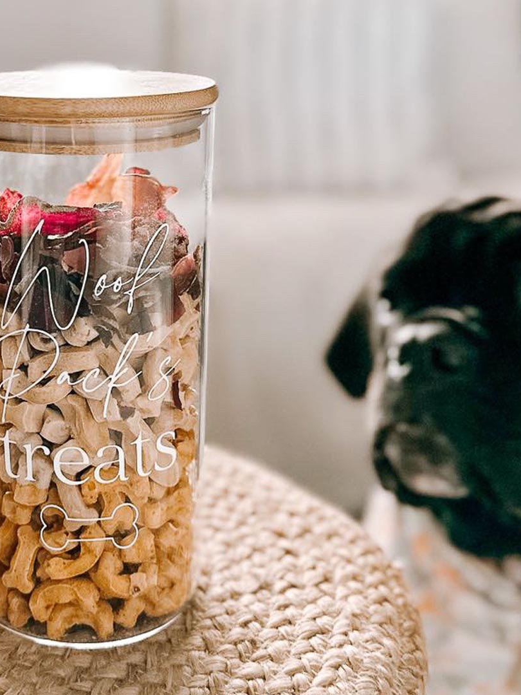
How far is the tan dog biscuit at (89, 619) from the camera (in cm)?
56.9
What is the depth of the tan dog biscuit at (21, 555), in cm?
55.2
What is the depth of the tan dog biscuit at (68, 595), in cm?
55.9
